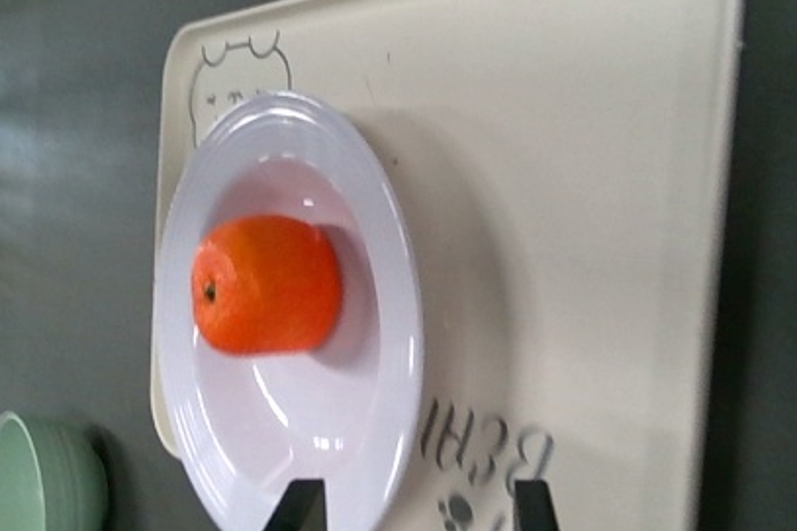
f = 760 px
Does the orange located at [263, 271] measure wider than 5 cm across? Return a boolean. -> true
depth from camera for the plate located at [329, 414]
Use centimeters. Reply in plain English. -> Relative to the camera, the plate located at [329, 414] sits at a depth of 36.7 cm.
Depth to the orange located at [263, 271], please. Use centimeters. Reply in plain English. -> From where the picture was taken, the orange located at [263, 271] is about 32.5 cm away.
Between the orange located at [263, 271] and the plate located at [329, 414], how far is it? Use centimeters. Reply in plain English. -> The direct distance between the plate located at [329, 414] and the orange located at [263, 271] works out to 8.4 cm.
